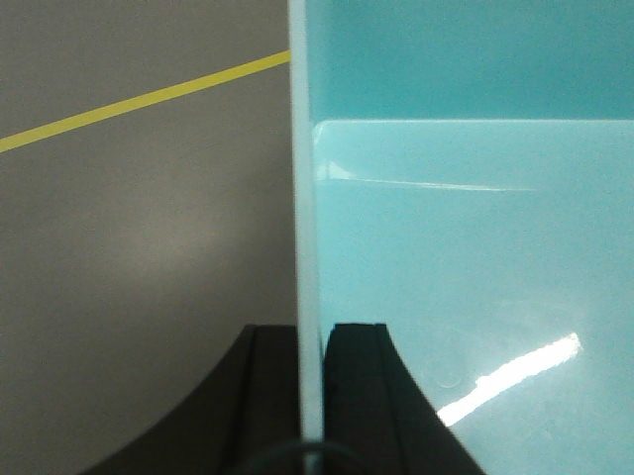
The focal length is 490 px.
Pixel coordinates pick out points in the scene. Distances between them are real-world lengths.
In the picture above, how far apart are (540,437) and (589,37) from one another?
0.532 feet

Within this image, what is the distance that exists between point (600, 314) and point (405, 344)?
3.76 inches

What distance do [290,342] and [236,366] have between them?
0.01 m

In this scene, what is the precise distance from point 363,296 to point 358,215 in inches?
2.53

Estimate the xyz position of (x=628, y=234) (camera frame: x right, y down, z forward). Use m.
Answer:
(0.176, 0.010, 0.269)

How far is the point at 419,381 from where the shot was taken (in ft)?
0.63

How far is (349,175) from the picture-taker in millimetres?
322

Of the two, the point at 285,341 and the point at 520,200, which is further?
the point at 520,200

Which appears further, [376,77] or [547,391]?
[376,77]

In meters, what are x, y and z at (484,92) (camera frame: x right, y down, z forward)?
(0.106, -0.072, 0.290)

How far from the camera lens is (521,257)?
0.849 feet

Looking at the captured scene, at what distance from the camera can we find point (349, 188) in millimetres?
311

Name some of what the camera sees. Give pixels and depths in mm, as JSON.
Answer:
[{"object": "blue bin", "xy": [466, 247], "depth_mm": 266}]

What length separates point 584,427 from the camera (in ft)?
0.62

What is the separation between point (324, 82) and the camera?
238mm

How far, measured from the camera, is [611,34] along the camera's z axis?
0.20m

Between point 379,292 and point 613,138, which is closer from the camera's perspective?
point 379,292

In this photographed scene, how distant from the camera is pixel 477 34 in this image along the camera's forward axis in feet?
0.66
